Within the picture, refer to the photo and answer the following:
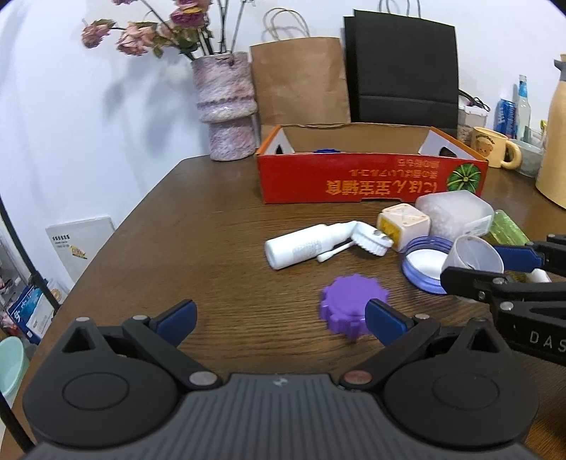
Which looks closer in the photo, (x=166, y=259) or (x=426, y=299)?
(x=426, y=299)

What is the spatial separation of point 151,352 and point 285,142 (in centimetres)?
49.1

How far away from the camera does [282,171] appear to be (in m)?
0.333

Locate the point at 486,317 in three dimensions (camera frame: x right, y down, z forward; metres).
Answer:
(0.173, 0.068, 0.165)

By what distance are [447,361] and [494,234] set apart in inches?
11.02

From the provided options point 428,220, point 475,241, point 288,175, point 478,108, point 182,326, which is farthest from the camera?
point 478,108

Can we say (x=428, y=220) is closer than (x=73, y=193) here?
Yes

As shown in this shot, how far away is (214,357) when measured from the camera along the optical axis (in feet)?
0.570

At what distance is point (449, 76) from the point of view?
1.399 ft

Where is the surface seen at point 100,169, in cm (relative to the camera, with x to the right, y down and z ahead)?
(-58.2, -21.5, 68.5)

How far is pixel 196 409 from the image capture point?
0.151 feet

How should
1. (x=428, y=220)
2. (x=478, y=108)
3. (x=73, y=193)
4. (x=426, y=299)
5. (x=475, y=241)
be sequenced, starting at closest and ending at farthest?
(x=475, y=241)
(x=426, y=299)
(x=428, y=220)
(x=478, y=108)
(x=73, y=193)

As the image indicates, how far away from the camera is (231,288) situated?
0.771 feet

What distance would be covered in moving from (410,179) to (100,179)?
86.6cm

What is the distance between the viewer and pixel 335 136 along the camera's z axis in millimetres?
511

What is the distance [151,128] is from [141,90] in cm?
11.7

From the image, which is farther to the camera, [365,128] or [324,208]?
[365,128]

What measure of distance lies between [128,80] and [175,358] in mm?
772

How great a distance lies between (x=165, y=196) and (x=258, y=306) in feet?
1.061

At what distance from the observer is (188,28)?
382 millimetres

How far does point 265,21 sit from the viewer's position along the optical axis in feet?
1.557

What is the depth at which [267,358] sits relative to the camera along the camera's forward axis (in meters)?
0.171

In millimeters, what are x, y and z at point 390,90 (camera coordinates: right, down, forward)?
(234, -312, 469)
